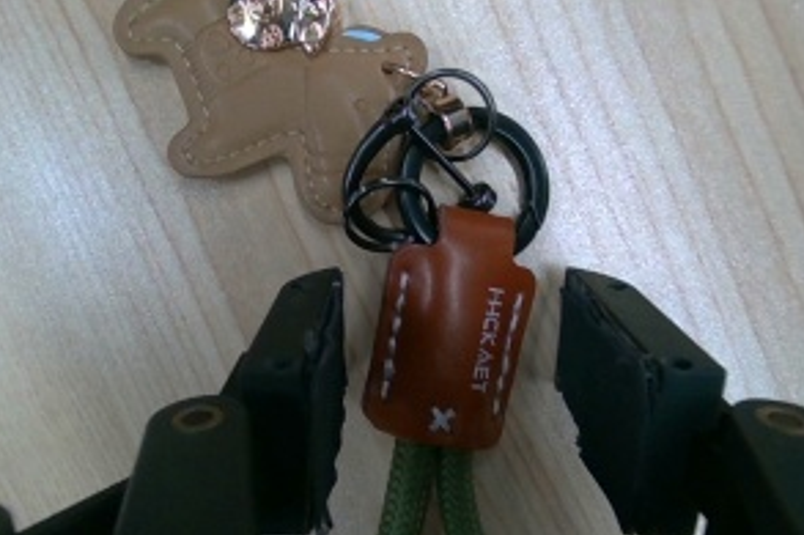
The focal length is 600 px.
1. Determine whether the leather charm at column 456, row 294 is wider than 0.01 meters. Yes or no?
yes
